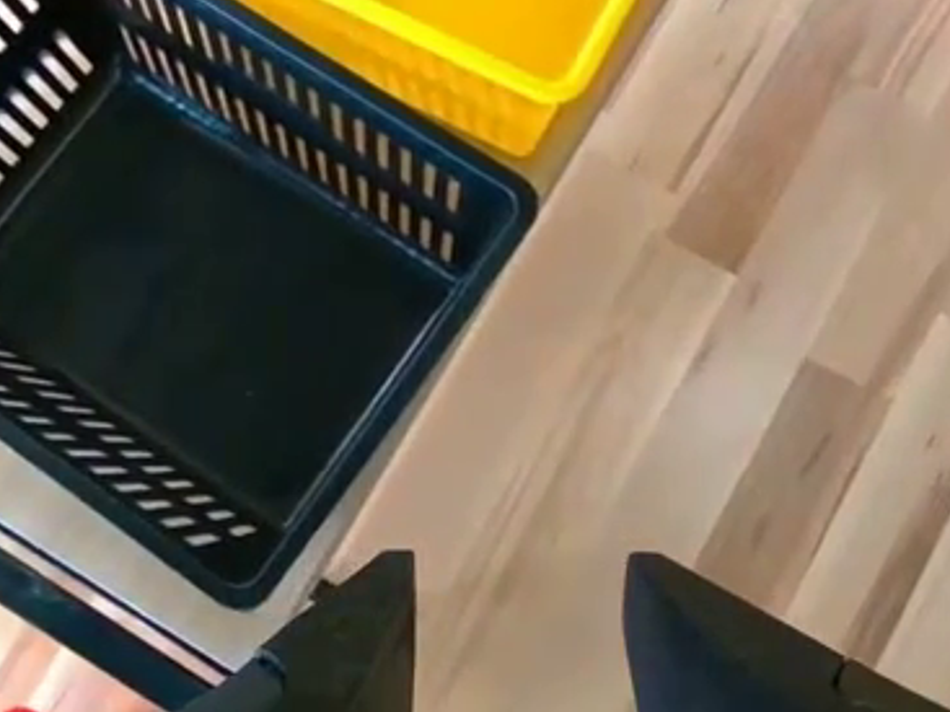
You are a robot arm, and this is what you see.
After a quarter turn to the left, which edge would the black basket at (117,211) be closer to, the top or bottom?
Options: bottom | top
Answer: bottom
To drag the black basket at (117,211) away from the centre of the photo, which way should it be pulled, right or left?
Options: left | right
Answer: left
